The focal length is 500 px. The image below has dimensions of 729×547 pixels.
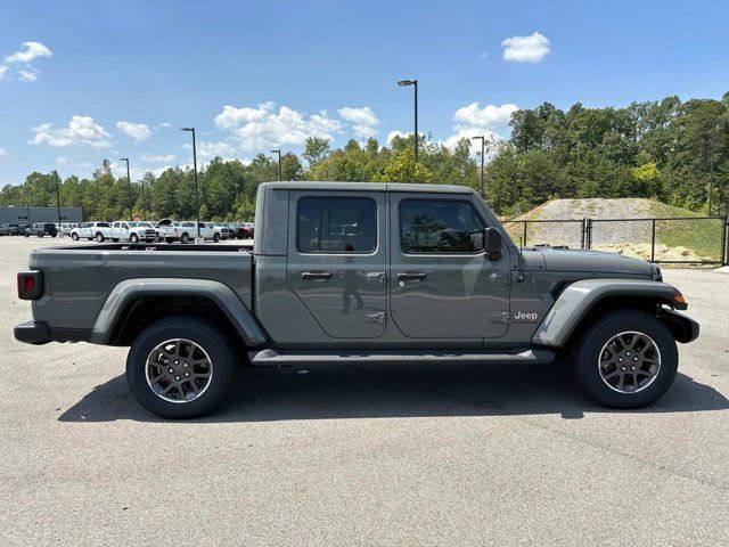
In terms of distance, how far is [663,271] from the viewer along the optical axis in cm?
1579

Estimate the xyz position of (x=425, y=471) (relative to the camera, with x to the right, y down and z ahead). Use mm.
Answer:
(402, 1305, 3326)

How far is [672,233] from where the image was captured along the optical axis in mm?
28281

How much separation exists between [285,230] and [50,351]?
435 cm

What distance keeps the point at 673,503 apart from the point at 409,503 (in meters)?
1.53

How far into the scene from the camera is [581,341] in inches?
174

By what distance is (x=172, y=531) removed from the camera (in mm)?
2695

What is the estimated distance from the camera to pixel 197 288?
4.08 m

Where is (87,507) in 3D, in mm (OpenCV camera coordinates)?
(-1611, 1359, 2926)

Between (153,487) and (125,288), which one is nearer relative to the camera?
(153,487)

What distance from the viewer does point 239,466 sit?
3.41 meters

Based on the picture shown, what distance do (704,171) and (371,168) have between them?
52141 mm

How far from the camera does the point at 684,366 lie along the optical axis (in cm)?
569

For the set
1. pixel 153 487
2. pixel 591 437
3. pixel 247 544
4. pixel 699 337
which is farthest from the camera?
pixel 699 337

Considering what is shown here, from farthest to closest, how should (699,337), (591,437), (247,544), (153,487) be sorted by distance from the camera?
1. (699,337)
2. (591,437)
3. (153,487)
4. (247,544)

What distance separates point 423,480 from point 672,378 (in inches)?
103

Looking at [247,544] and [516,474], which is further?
[516,474]

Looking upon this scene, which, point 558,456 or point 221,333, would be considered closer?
point 558,456

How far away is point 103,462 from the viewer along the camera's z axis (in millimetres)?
3482

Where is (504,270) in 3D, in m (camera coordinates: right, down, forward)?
(1.21, -0.02, 4.35)

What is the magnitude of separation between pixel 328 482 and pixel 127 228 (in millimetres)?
43097

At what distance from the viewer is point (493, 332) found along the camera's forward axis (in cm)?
440

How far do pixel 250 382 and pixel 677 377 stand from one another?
175 inches
